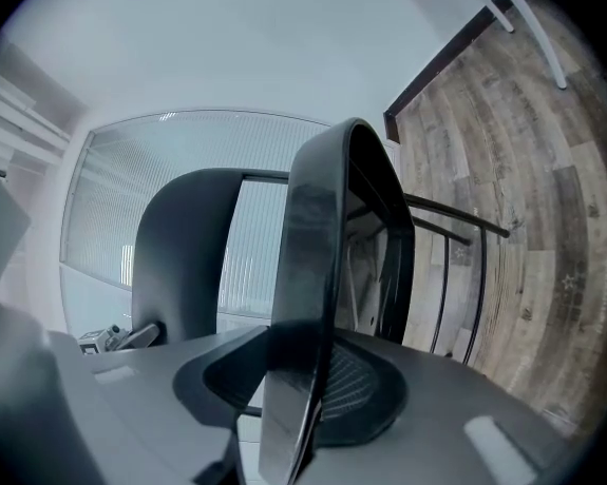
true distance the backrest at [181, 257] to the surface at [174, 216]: 3 in
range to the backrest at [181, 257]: 9 in
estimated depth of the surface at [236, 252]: 27 in
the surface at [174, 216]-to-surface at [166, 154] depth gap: 17 in
